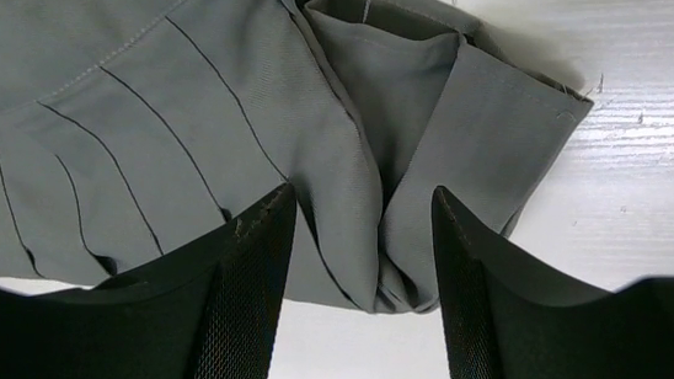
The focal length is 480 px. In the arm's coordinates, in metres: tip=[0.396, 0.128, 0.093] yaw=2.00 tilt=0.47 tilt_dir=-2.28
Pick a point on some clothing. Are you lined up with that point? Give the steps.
Clothing: at (171, 69)
Where the gripper would land: (403, 106)
Gap right in the picture ≈ -0.082 m
Gap up in the picture ≈ 0.024 m
Picture right, in the arm's axes = (cos(yaw), sin(yaw)) = (cos(2.00), sin(2.00)) = (-0.416, 0.909)
Picture up, in the arm's axes = (-sin(yaw), cos(yaw)) = (-0.909, -0.416)
Move = gap right · picture right + gap up · picture up = -0.082 · (-0.416, 0.909) + 0.024 · (-0.909, -0.416) = (0.012, -0.085) m
New position = tip + move = (0.396, 0.128) + (0.012, -0.085) = (0.408, 0.043) m
Distance to move = √(0.012² + (-0.085)²) = 0.086 m
Lined up (within 0.02 m)? 0.086 ≥ 0.02, so no
